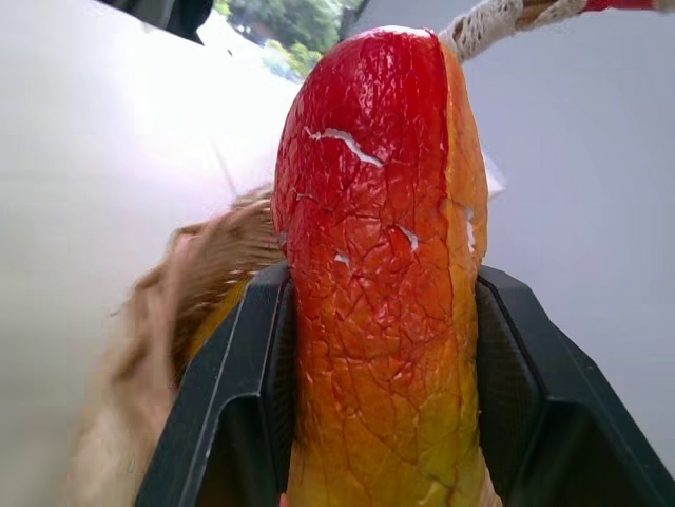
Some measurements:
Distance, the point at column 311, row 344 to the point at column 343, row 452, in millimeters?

about 19mm

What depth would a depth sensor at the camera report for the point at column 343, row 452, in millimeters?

about 69mm

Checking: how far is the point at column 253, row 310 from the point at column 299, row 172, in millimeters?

about 27mm

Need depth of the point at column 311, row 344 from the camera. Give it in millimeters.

about 72mm

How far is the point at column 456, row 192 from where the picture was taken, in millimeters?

about 70mm

